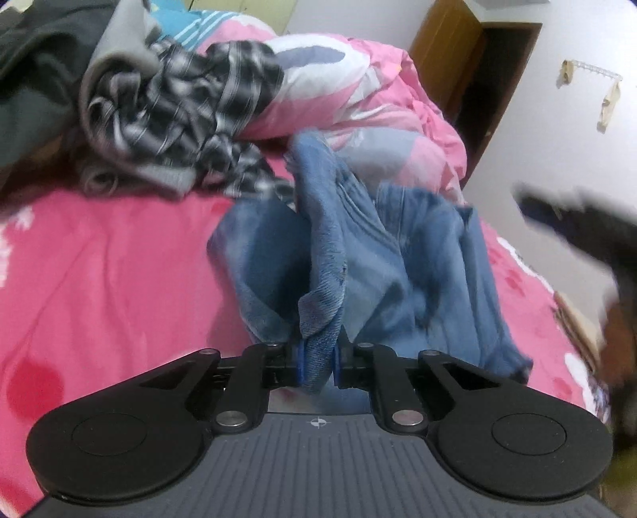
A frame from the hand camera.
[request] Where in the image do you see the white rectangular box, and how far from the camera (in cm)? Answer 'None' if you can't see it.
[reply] None
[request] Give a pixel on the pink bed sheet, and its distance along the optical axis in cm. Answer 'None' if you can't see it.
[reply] x=100, y=279, 19.2cm
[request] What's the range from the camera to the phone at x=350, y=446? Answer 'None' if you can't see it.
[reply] None
